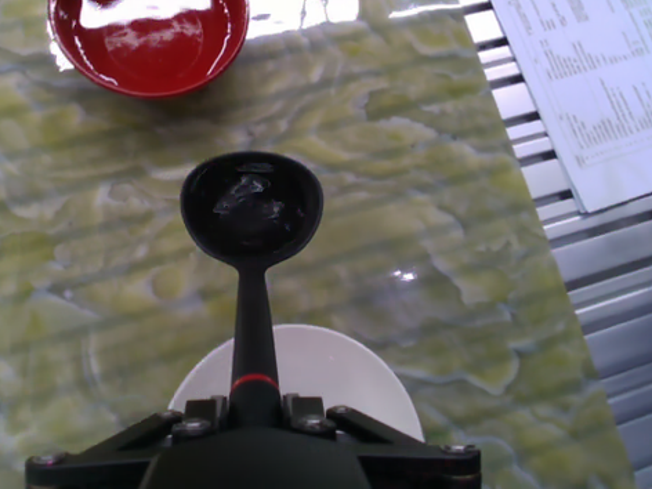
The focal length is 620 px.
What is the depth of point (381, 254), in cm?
54.4
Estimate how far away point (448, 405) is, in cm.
52.1
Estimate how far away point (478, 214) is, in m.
0.563
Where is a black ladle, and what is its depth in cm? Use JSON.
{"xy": [252, 198], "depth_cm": 29.5}
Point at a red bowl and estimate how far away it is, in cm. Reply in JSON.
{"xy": [149, 42], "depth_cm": 55.3}
